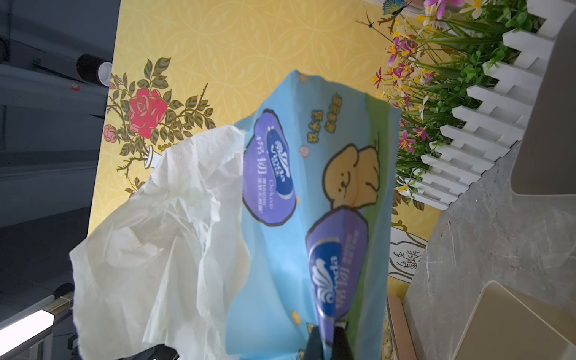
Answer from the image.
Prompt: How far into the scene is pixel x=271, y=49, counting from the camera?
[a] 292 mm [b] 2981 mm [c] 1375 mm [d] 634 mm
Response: [d] 634 mm

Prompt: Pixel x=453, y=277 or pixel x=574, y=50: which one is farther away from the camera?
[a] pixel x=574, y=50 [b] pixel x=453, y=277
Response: [b] pixel x=453, y=277

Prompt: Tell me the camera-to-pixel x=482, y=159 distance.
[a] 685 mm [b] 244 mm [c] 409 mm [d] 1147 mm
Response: [c] 409 mm

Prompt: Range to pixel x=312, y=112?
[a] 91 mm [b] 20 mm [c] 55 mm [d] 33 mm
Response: [a] 91 mm

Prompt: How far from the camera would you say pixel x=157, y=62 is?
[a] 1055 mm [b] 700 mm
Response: [b] 700 mm

